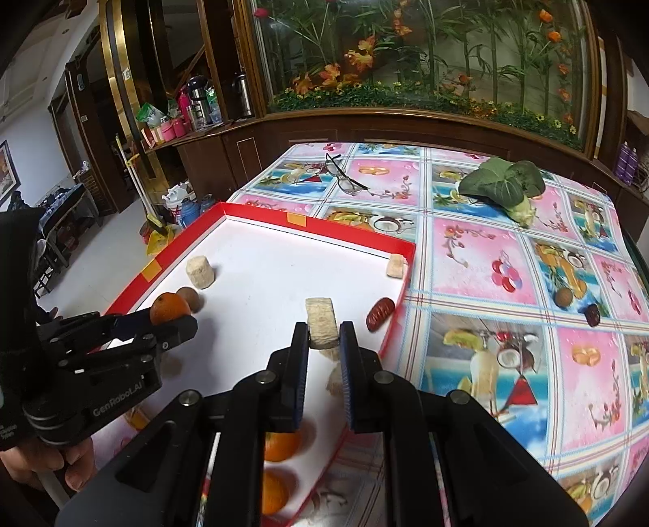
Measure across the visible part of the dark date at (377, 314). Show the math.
Actual size ≈ 2.8 cm
Edge pixels: (367, 327), (391, 299)
Apparent size = √((391 − 367)² + (327 − 299)²) = 37 px
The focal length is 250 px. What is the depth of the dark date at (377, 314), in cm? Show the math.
Distance from the camera = focal length × actual size / apparent size = 250 × 2.8 / 37 = 18.9 cm
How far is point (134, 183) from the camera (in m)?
1.349
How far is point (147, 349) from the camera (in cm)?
10.4
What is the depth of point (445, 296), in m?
0.203
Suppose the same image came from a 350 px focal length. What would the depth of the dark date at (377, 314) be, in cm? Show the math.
Distance from the camera = focal length × actual size / apparent size = 350 × 2.8 / 37 = 26.5 cm
